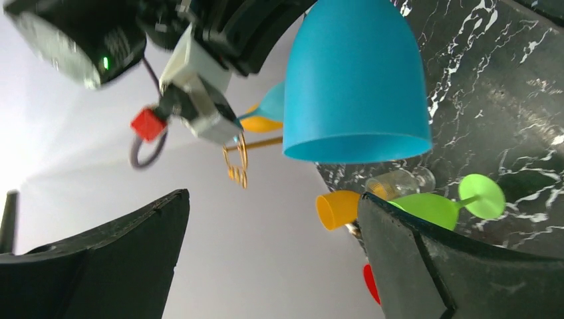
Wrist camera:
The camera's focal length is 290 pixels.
The camera depth at the surface at (558, 215) is 36.3 cm.
The distance from the camera to the surface at (513, 102) is 38.0 cm.
The segment joining the surface at (78, 28) and the surface at (558, 215) has a length of 54.6 cm.
Comparing the surface at (338, 17) and the surface at (459, 194), the smaller distance from the camera belongs to the surface at (338, 17).
The z-distance from the camera to the surface at (345, 22) is 14.5 cm.
Between the surface at (491, 93) and the surface at (78, 28), the more distant from the lens is the surface at (491, 93).
